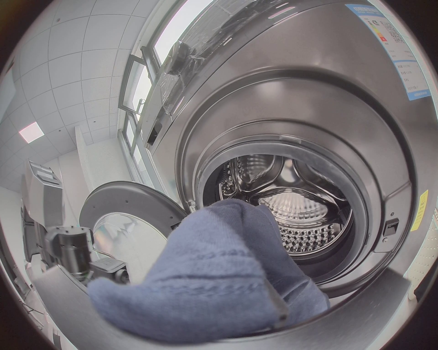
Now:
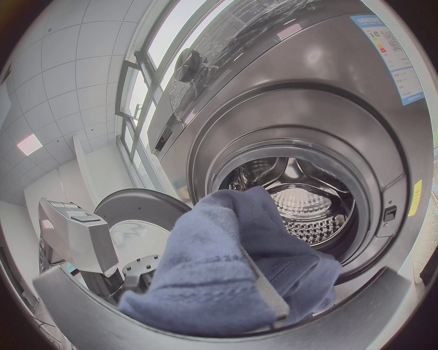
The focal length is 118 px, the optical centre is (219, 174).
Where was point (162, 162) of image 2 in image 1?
[154, 156]
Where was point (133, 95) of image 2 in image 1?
[137, 89]
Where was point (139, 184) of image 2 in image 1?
[137, 180]
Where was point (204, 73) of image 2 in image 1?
[191, 64]
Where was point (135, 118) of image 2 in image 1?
[138, 113]
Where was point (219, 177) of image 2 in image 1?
[205, 174]
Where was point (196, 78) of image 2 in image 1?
[183, 71]
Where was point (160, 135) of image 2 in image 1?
[151, 128]
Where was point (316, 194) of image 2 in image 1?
[312, 201]
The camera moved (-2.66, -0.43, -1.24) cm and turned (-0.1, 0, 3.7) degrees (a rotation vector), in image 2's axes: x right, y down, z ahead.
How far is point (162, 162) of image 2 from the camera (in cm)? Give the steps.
In image 1: (154, 156)
Lens distortion: too large to triangulate
Depth by eye: about 34.5 cm
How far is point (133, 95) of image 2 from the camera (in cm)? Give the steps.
In image 1: (137, 89)
Lens distortion: too large to triangulate
Depth by eye: about 175.7 cm
